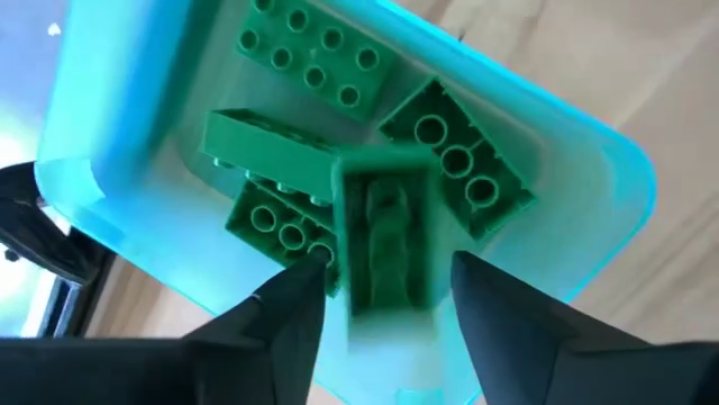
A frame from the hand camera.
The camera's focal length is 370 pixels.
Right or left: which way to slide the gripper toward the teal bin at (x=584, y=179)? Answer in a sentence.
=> To bring the tool in line with the teal bin at (x=584, y=179), nudge it right.
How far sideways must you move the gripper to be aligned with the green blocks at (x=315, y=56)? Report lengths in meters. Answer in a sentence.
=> The lateral shift required before the jaws line up with the green blocks at (x=315, y=56) is 0.030 meters left.
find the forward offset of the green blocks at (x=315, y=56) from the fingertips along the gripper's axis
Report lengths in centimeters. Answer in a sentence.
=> To be level with the green blocks at (x=315, y=56), the gripper must still advance 6.4 centimeters.
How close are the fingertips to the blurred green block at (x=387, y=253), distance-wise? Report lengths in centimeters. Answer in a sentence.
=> The distance from the fingertips to the blurred green block at (x=387, y=253) is 0.9 centimeters.
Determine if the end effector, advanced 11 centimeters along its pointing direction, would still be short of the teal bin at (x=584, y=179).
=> no
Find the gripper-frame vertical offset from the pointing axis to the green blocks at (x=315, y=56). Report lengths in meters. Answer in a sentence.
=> The gripper's vertical error to the green blocks at (x=315, y=56), expressed in its own frame, is 0.062 meters up.
